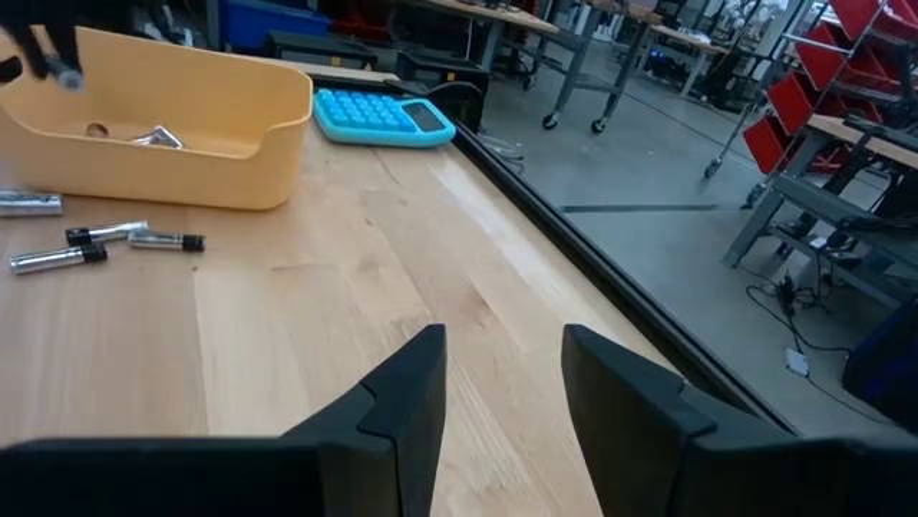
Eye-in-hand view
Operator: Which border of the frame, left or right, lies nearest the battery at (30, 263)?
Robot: Left
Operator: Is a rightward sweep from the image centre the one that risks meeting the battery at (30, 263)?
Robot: No
